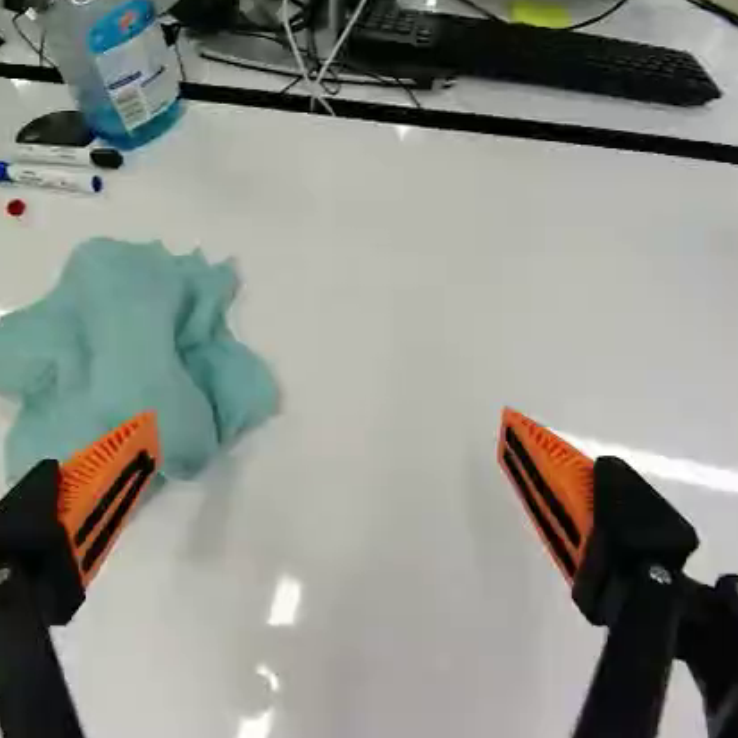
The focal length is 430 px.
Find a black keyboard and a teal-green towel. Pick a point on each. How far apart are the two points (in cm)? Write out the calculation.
Black keyboard: at (463, 45), depth ≈ 50.0 cm
Teal-green towel: at (131, 338), depth ≈ 25.0 cm
Gap in the image plane ≈ 43.9 cm
Depth gap = 50.0 − 25.0 = 25.0 cm
Distance = √(gap in the image plane² + depth gap²) = √(43.9² + 25.0²) = 50.5 cm
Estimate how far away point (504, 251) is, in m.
0.368
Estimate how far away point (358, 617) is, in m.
0.217
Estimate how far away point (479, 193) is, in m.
0.411
